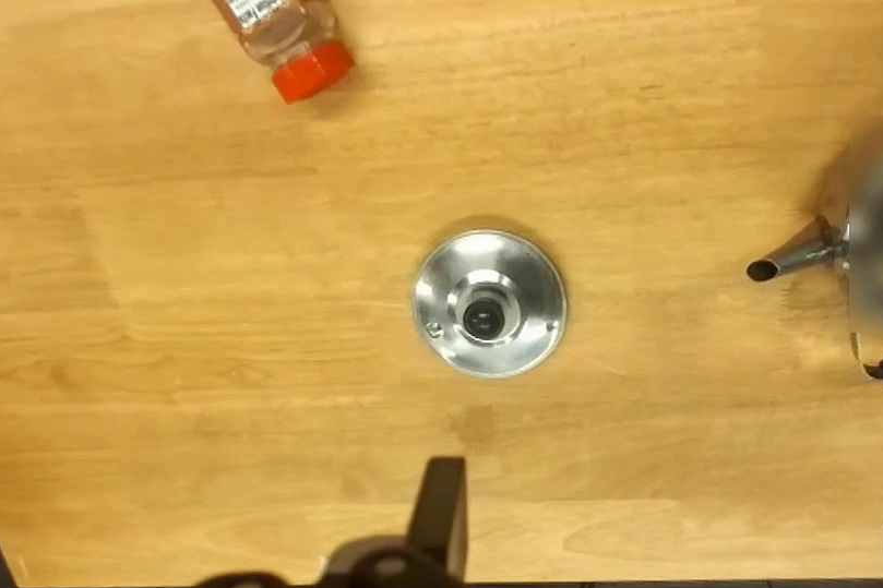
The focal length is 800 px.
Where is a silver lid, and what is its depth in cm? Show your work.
Position in the image: (518, 287)
Endpoints: (413, 304), (567, 304)
Apparent size = 567 - 413 = 154 px
Real size ≈ 9.5 cm
Depth = focal length * real size / apparent size = 800 * 9.5 / 154 = 49.4 cm
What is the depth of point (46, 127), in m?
0.471
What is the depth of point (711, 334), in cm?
50.3
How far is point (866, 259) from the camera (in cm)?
40.5
